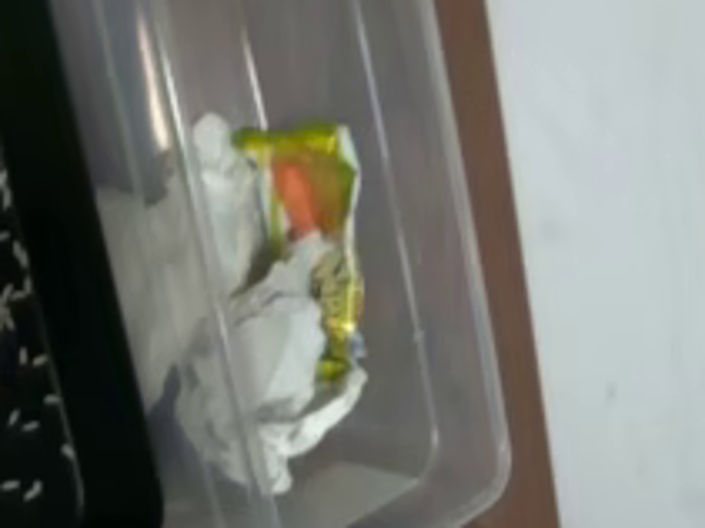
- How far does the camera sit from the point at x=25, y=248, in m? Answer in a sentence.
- From the lens, the point at x=25, y=248 is about 0.40 m away.
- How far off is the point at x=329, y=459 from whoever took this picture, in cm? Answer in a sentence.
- Looking through the camera, the point at x=329, y=459 is about 47 cm away.
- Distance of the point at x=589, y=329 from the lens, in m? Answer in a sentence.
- The distance from the camera to the point at x=589, y=329 is 0.61 m.
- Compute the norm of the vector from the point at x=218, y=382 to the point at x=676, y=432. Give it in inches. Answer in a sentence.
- Taking depth into account, the point at x=218, y=382 and the point at x=676, y=432 are 12 in apart.
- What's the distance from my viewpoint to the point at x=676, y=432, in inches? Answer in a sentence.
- In camera coordinates, the point at x=676, y=432 has a depth of 23 in.
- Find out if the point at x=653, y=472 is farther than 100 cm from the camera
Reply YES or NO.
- NO.
